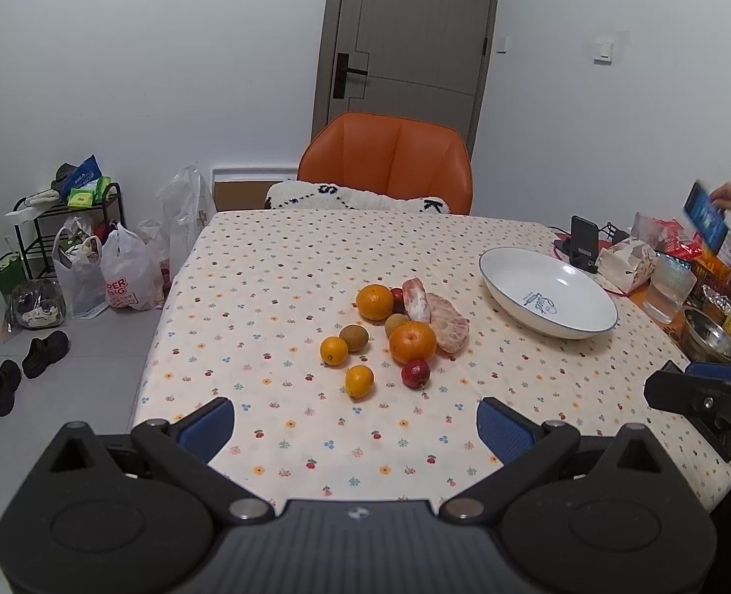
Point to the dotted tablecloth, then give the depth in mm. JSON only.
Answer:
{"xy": [272, 260], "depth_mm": 489}

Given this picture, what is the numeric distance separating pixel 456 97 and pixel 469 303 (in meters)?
1.728

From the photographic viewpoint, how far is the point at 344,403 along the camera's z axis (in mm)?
296

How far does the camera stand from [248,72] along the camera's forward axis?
1.467 m

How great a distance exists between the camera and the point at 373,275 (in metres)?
0.483

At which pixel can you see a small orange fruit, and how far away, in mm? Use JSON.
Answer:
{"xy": [360, 381], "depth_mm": 297}

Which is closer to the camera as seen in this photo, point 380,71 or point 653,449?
point 653,449

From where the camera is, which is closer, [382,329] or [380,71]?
[382,329]

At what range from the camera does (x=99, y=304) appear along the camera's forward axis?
4.604 ft

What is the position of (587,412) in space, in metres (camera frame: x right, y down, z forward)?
(0.226, 0.114, 0.311)

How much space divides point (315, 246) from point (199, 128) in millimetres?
1472

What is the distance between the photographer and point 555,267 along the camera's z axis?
521 mm

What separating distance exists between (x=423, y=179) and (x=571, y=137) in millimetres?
766

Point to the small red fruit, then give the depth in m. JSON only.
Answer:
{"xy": [416, 374], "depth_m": 0.311}

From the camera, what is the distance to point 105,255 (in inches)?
49.33

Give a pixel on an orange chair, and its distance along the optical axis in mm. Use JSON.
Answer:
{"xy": [386, 165], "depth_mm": 1015}

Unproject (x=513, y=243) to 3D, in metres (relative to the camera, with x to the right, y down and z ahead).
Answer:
(0.281, -0.104, 0.657)

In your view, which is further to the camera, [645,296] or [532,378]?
[645,296]

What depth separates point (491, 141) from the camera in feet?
5.738

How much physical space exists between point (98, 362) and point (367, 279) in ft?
4.369

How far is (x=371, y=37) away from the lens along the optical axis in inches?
58.72
